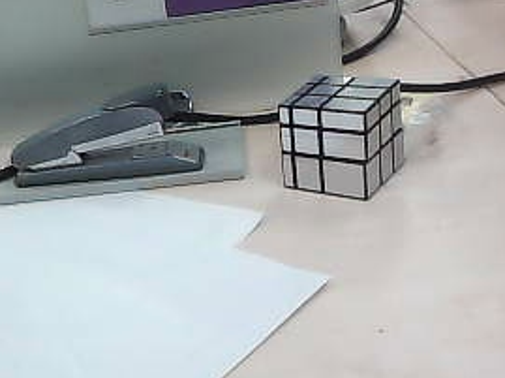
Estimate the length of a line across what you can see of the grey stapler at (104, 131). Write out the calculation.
True size ≈ 5.0 cm
Opposite edges: (102, 106), (109, 177)
Apparent size = √((109 - 102)² + (177 - 106)²) = 71 px
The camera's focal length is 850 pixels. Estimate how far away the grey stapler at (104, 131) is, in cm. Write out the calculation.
Distance = focal length × true size / apparent size = 850 × 5.0 / 71 = 59.9 cm
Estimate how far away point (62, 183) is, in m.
0.60
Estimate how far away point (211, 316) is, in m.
0.43
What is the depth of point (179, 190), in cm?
56.8
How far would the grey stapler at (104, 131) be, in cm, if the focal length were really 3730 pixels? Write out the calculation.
Distance = focal length × true size / apparent size = 3730 × 5.0 / 71 = 262.7 cm
